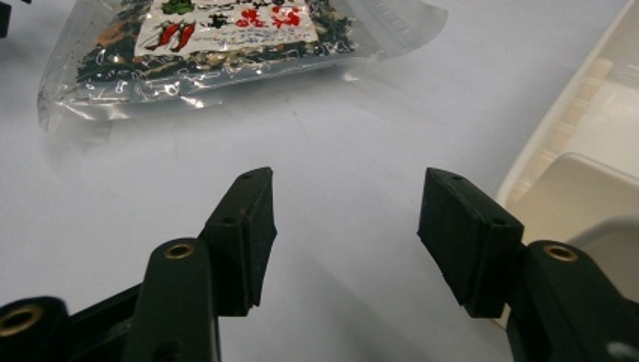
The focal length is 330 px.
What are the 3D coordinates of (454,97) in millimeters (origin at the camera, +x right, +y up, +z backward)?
(88, 54, -212)

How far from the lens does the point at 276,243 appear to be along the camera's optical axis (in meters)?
0.155

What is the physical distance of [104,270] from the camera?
149 millimetres

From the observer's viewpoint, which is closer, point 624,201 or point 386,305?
point 624,201

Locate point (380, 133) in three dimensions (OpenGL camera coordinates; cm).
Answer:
(3.7, 2.8, -19.5)

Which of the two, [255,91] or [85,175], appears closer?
[85,175]

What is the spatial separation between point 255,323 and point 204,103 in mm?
144

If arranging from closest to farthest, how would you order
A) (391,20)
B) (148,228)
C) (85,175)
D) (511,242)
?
(511,242), (148,228), (85,175), (391,20)

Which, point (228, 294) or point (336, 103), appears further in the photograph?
point (336, 103)

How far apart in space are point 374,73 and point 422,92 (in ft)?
0.121

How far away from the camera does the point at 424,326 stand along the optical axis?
132 millimetres

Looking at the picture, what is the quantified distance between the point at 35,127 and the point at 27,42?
0.115 meters

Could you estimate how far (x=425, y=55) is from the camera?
24.0cm

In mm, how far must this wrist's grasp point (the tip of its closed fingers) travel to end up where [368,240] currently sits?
50

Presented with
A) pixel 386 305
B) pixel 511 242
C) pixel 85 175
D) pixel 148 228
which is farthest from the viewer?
pixel 85 175

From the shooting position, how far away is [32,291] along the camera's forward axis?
0.145 metres

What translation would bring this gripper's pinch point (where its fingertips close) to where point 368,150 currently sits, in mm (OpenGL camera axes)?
(19, 24, -75)

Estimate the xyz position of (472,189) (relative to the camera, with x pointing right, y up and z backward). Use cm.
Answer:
(4.0, -0.2, -8.5)

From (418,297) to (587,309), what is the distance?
0.091 metres

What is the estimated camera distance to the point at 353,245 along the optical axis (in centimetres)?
15.3

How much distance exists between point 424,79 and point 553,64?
0.095 meters

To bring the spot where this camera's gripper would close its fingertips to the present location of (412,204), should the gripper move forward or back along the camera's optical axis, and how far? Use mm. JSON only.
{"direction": "forward", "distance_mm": 53}

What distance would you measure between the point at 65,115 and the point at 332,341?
0.637 feet

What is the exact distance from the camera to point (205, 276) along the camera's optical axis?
0.060 meters

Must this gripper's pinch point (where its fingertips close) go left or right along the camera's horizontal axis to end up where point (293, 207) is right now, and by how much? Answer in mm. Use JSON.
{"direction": "left", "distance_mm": 22}

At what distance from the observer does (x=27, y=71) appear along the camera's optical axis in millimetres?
243

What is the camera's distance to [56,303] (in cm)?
5.7
